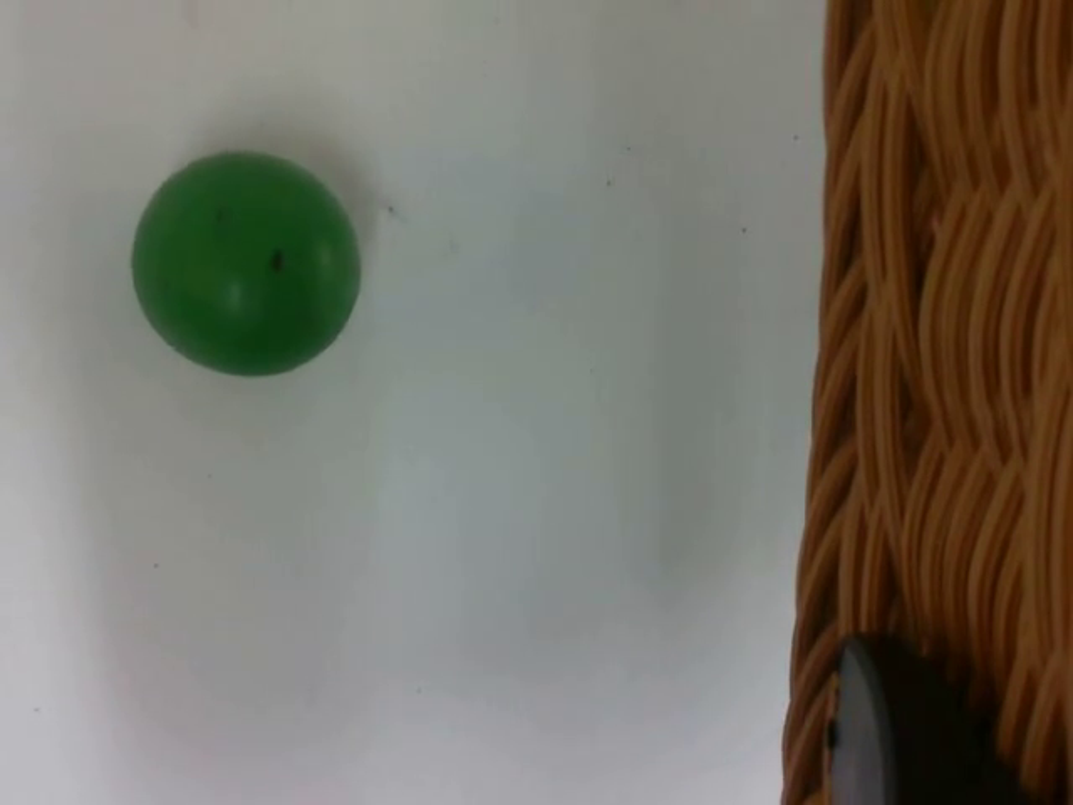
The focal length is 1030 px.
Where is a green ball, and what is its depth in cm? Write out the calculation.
Location: (248, 262)
Edge pixels: (131, 264), (359, 264)
Size in pixels = 359 - 131 = 228 px
Actual size: about 4.3 cm
Depth = focal length * actual size / size in pixels = 1030 * 4.3 / 228 = 19.4 cm
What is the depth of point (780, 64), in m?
0.29
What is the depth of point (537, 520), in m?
0.28
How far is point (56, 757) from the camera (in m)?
0.22
